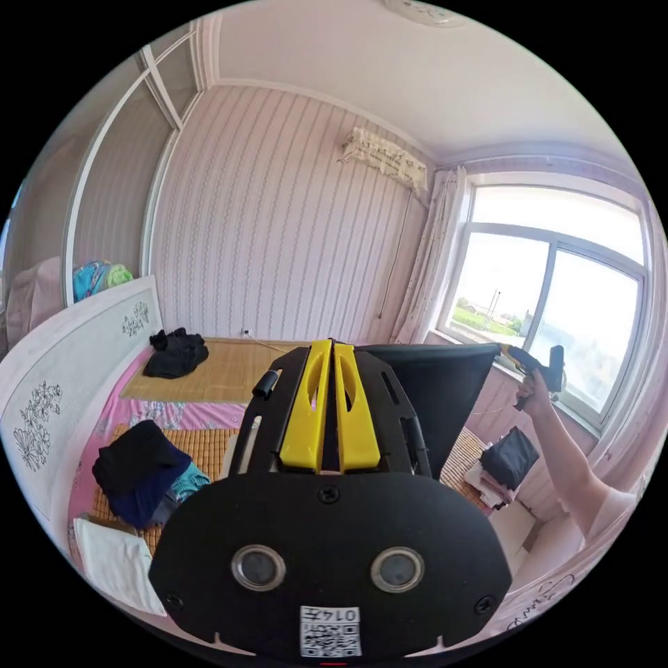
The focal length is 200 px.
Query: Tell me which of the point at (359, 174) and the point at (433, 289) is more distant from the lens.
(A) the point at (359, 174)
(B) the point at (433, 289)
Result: B
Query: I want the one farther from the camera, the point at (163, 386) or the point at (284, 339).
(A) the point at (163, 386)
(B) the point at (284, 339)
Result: B
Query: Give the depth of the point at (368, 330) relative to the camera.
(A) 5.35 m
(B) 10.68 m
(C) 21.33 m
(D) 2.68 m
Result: D
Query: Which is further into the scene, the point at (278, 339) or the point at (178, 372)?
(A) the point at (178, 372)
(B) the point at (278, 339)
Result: B
